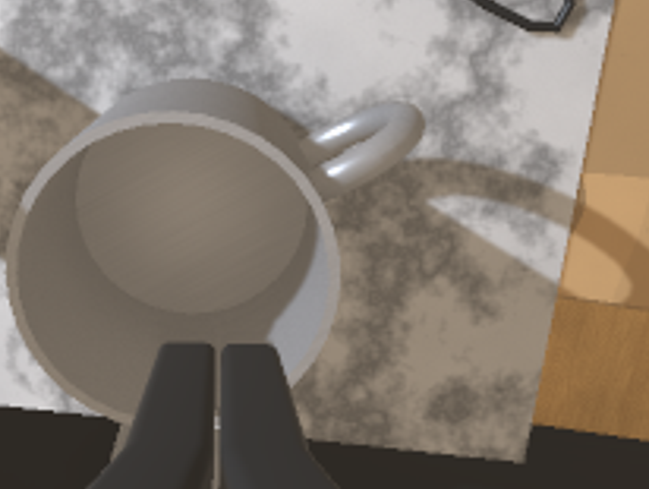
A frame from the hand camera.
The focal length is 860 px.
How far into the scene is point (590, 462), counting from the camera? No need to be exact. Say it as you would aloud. ninety-eight centimetres
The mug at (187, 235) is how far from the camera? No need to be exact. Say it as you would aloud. thirty-one centimetres
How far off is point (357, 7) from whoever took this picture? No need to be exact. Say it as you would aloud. twenty-nine centimetres
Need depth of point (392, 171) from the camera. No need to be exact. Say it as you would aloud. thirty-one centimetres
